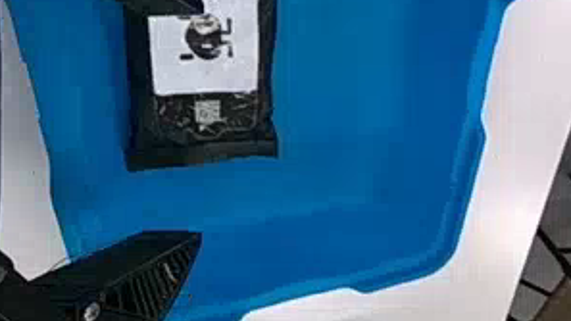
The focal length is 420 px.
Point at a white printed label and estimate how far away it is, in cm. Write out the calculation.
Pixel: (204, 49)
Edge pixels: (150, 34), (258, 34)
Span in pixels = 258 - 150 = 108 px
True span ≈ 5.6 cm
Distance from the camera = focal length * true span / span in pixels = 420 * 5.6 / 108 = 21.8 cm
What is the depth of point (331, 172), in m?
0.330
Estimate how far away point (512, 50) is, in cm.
35.4
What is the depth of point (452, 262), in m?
0.451
